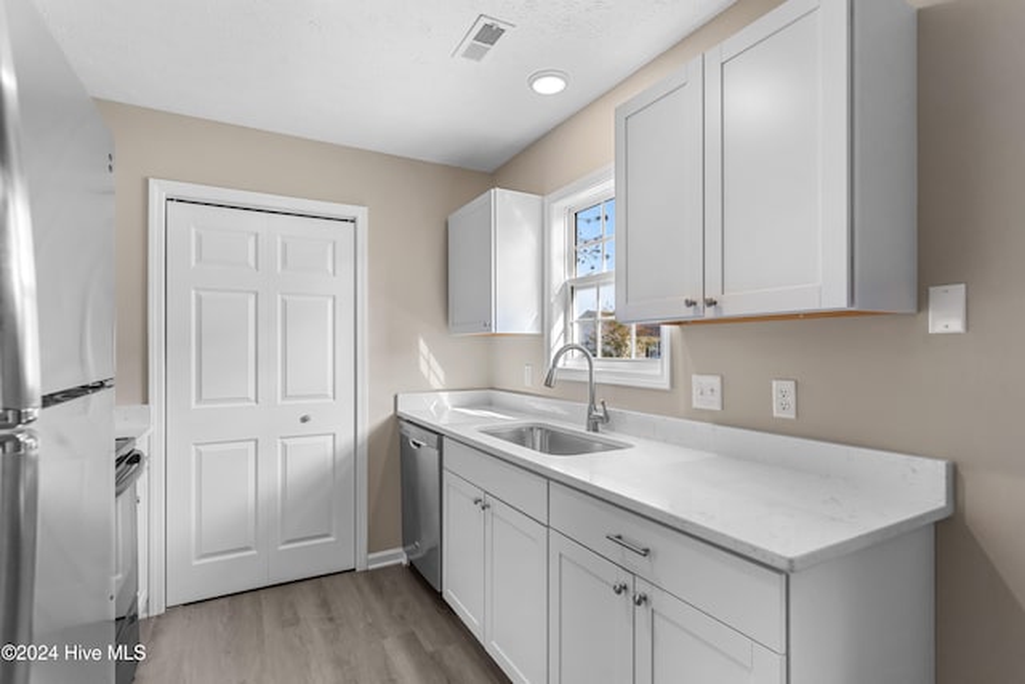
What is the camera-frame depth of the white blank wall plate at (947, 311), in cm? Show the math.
Edges: (946, 284), (946, 334)
Real span parallel to the image plane ~ 12.1 cm
Apparent span = 334 - 284 = 50 px
Focal length ~ 530 px
Distance from the camera = focal length * real span / apparent span = 530 * 12.1 / 50 = 128.3 cm
